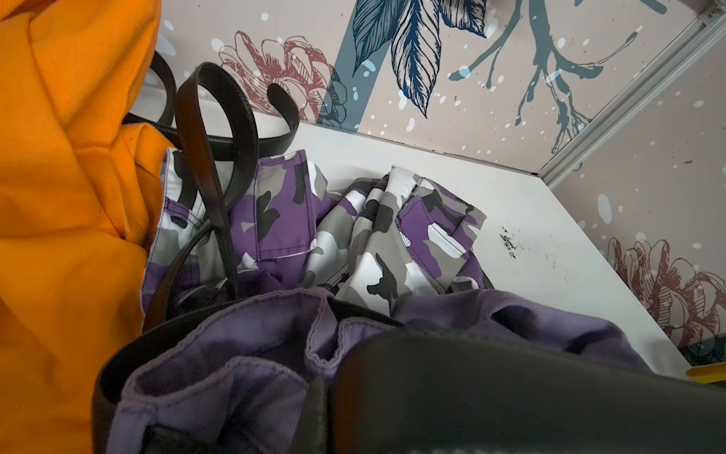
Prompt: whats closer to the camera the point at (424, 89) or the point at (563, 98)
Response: The point at (424, 89)

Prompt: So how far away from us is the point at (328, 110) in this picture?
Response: 23.1 inches

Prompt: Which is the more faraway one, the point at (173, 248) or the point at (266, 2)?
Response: The point at (266, 2)

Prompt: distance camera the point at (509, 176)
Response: 30.4 inches

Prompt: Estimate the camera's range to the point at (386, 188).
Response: 14.7 inches

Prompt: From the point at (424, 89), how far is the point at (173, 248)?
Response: 21.3 inches

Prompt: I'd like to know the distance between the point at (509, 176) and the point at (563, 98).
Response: 7.3 inches

